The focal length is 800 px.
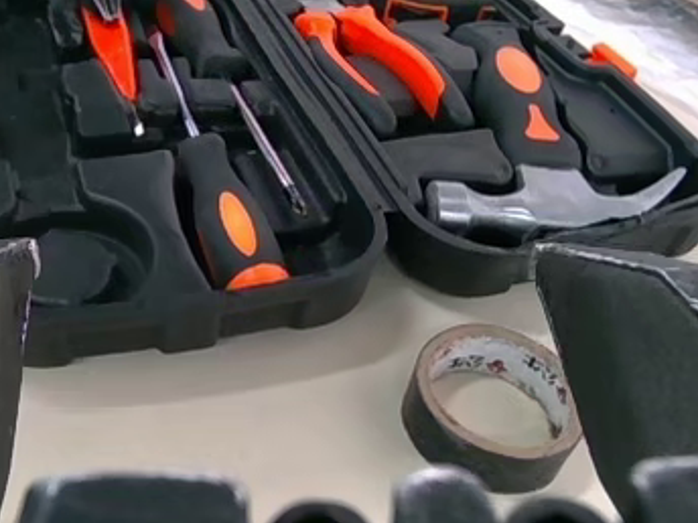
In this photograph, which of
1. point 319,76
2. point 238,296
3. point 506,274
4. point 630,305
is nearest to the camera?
point 630,305

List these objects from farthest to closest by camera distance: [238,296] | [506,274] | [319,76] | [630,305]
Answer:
[319,76] > [506,274] > [238,296] > [630,305]

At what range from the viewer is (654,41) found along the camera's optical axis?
0.485 meters

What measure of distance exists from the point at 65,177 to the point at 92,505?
249 mm

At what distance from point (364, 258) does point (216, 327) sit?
0.165 ft

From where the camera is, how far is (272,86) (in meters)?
0.340

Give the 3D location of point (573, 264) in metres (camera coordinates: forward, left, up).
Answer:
(0.099, -0.026, 0.000)

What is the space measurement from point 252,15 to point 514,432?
230 millimetres

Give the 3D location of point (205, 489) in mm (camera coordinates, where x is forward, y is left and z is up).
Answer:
(53, 9, -15)

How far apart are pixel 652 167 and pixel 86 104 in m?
0.226

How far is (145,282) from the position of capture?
241 millimetres

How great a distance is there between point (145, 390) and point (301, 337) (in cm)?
5.5

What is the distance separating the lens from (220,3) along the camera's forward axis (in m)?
0.389

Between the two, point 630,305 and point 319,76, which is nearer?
point 630,305

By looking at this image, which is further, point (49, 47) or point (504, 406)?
point (49, 47)

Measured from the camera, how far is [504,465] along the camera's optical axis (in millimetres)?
229

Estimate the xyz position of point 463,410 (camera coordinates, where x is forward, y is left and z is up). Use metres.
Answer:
(0.255, -0.034, -0.045)

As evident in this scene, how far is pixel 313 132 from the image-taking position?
12.27 inches

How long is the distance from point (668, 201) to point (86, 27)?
25.2 centimetres

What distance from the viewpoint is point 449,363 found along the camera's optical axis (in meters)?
0.263

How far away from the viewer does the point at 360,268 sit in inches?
9.78

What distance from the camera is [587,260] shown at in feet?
0.313

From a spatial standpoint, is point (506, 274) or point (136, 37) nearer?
point (506, 274)
